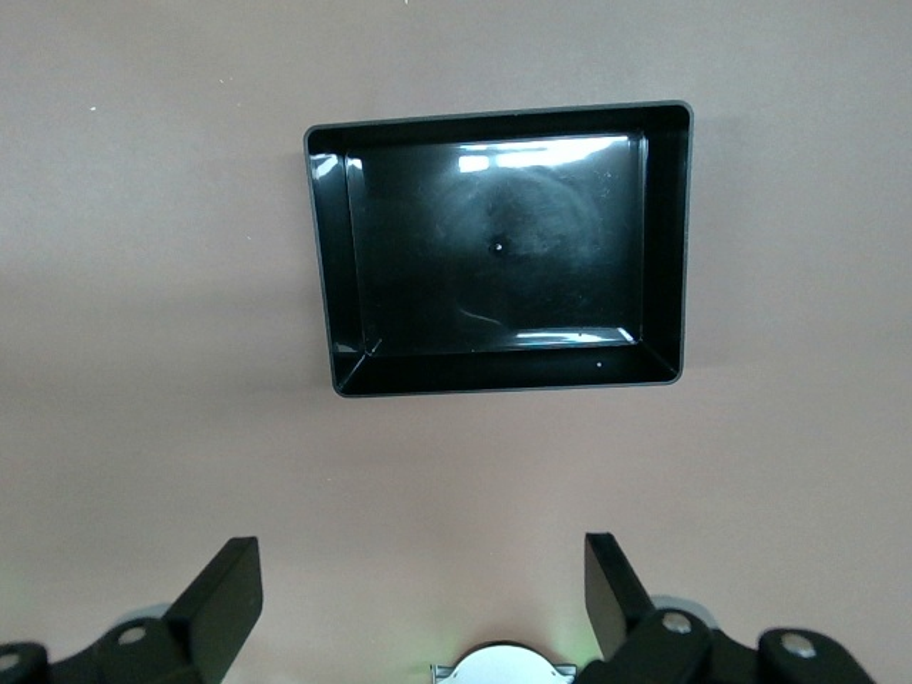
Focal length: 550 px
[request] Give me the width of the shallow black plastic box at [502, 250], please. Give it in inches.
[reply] 12.9 inches
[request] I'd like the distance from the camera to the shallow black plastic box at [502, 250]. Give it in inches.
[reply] 22.6 inches
